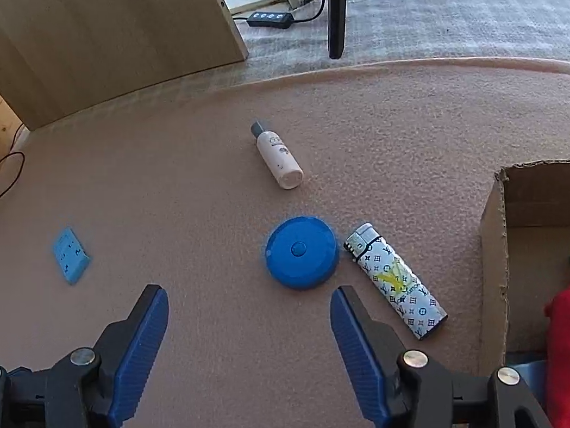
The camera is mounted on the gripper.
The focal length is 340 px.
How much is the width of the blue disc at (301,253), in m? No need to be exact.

0.05 m.

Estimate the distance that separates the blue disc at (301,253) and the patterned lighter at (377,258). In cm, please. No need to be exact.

5 cm.

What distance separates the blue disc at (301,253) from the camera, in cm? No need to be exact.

22 cm.

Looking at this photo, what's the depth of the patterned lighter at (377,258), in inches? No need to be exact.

8 in.

